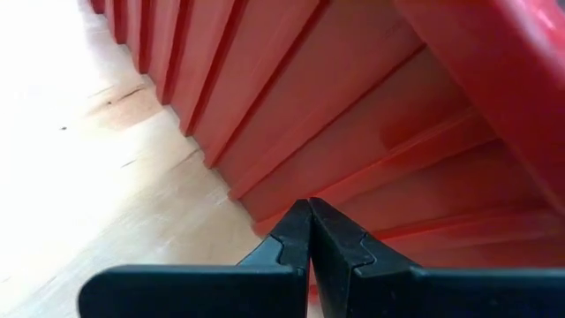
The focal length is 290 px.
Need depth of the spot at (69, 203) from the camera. Maybe 0.176 meters.
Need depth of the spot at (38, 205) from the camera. Maybe 0.169 meters.
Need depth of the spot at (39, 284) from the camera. Maybe 0.156 meters.
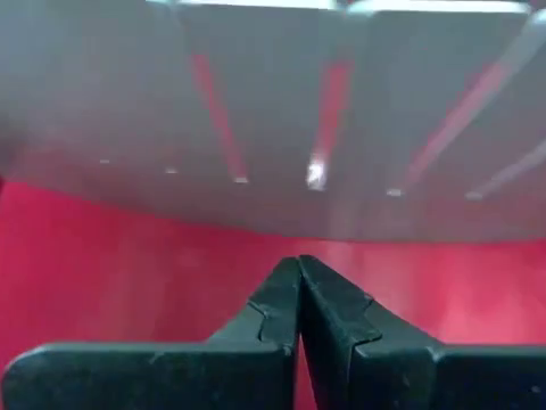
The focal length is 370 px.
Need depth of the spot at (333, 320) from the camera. Maybe 0.067 meters.
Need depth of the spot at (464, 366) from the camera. Maybe 0.035 meters.
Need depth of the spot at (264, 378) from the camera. Maybe 0.034 meters.
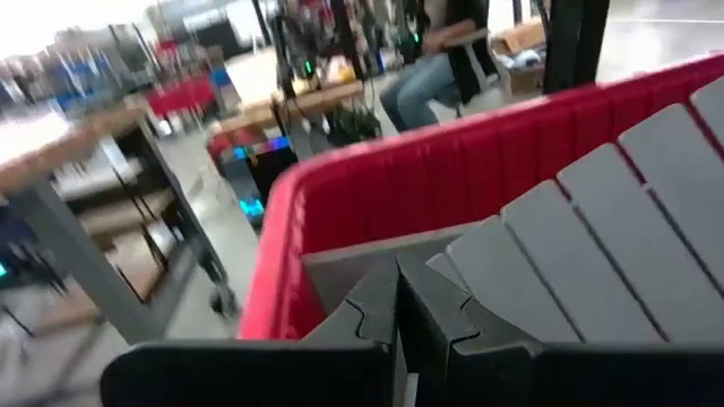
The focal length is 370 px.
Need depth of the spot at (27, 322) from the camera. Maybe 1.299 meters.
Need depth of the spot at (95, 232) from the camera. Maybe 1.296 meters.
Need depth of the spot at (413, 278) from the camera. Maybe 0.085 meters.
